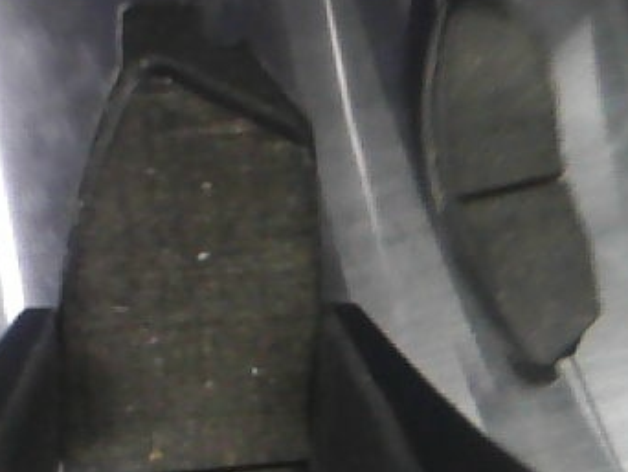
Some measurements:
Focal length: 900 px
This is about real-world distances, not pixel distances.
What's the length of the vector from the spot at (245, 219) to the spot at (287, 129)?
1.2 centimeters.
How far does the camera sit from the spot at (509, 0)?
27.0 centimeters.
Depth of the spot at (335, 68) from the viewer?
26.6 centimeters.
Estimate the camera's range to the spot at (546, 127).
26.7 centimeters.
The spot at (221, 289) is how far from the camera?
11.6 centimeters.
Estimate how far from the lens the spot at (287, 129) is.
11.2 centimeters.
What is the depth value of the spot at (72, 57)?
25.7 centimeters.
